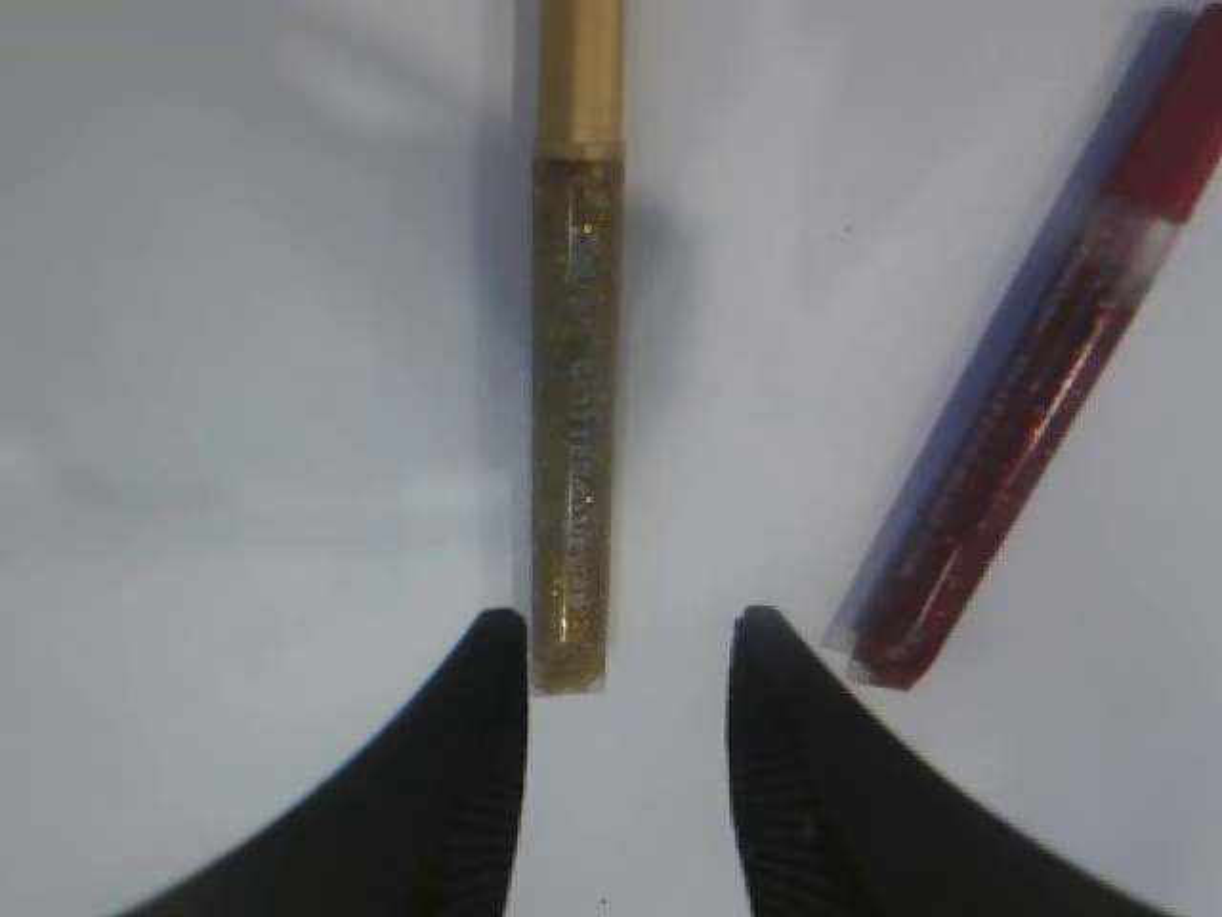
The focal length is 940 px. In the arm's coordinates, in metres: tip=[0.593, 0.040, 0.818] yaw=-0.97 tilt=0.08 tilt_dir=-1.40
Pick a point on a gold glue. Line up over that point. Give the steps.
Gold glue: at (575, 438)
Where the gripper would land: (607, 513)
Gap right in the image ≈ -0.005 m
Gap up in the image ≈ 0.014 m
Image right, in the arm's axes = (cos(yaw), sin(yaw)) = (cos(-0.97), sin(-0.97)) = (0.565, -0.825)
Image up, in the arm's axes = (-sin(yaw), cos(yaw)) = (0.825, 0.565)
Move = gap right · image right + gap up · image up = -0.005 · (0.565, -0.825) + 0.014 · (0.825, 0.565) = (0.009, 0.012) m
New position = tip + move = (0.593, 0.040) + (0.009, 0.012) = (0.602, 0.052) m
Length of the move = √(0.009² + 0.012²) = 0.015 m
Lined up before the move (within 0.02 m)? 0.015 < 0.02, so yes
